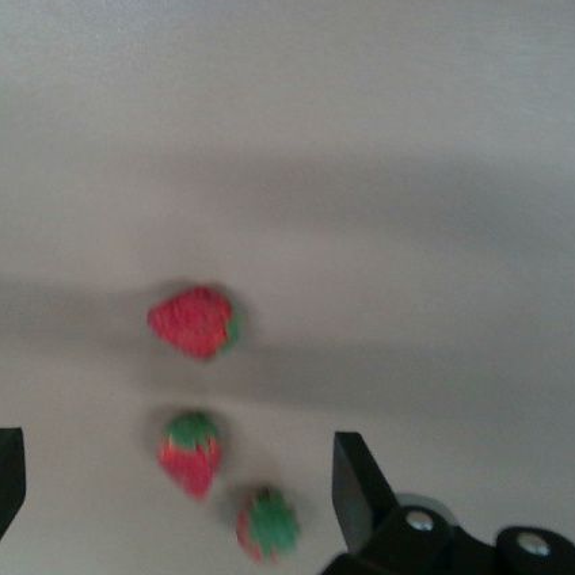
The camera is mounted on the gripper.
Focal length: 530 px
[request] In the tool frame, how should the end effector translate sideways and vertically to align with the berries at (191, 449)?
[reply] 0.1 centimetres left, then 4.0 centimetres down
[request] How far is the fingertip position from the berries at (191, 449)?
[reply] around 8.4 centimetres
